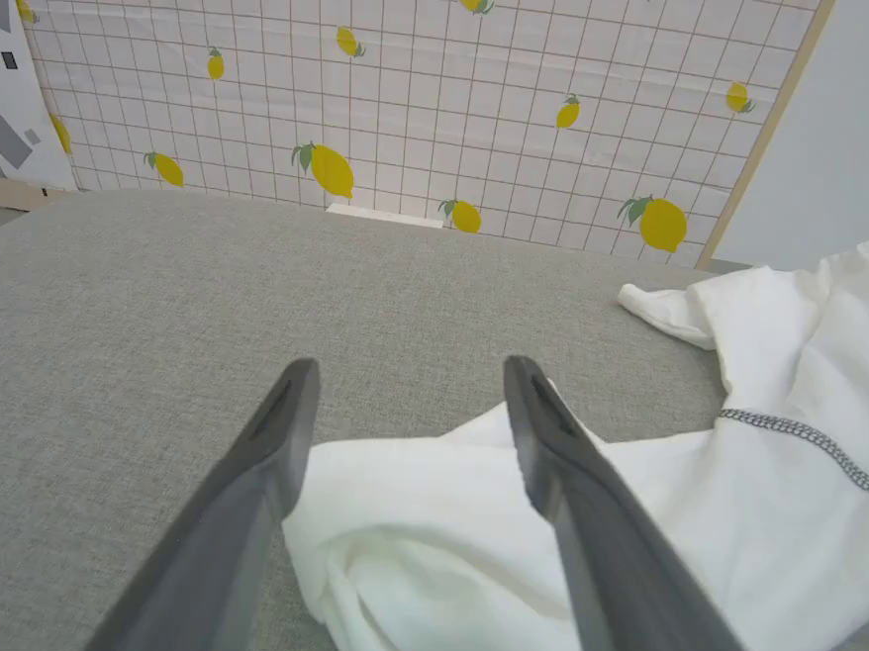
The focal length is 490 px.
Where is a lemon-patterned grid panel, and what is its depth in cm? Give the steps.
Location: (397, 100)
Edge pixels: (69, 133), (761, 133)
Apparent size = 761 - 69 = 692 px
Physical size ≈ 124.8 cm
Depth = focal length × physical size / apparent size = 490 × 124.8 / 692 = 88.4 cm
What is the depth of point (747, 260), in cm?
101.9
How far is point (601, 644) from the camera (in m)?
0.063
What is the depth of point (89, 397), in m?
0.225
